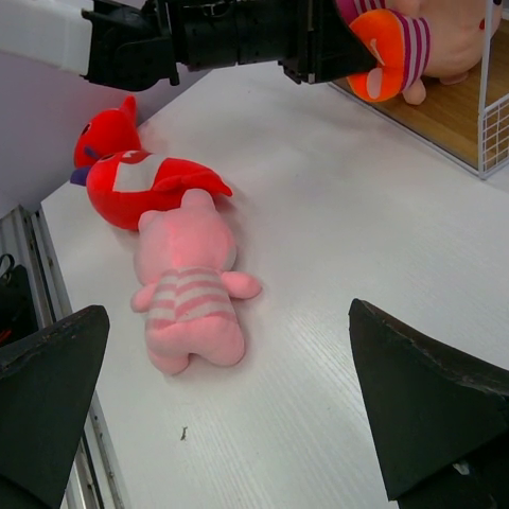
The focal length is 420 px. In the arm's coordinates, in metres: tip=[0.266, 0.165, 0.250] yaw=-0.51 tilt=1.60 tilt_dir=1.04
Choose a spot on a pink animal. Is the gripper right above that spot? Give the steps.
Pink animal: pixel (183, 260)
Going straight down, the gripper lands at: (353, 474)
Offset right in the image ≈ -0.119 m
Offset up in the image ≈ 0.192 m
Image right, in the arm's axes = (cos(yaw), sin(yaw)) = (cos(-0.51), sin(-0.51)) = (0.873, -0.488)
Image up, in the arm's axes = (-sin(yaw), cos(yaw)) = (0.488, 0.873)
Move = offset right × image right + offset up × image up = -0.119 × (0.873, -0.488) + 0.192 × (0.488, 0.873) = (-0.010, 0.226) m
Goal = tip + move = (0.266, 0.165) + (-0.010, 0.226) = (0.256, 0.391) m
Length of the move = √((-0.010)² + 0.226²) = 0.226 m
Lined up (within 0.02 m)? 0.226 ≥ 0.02, so no
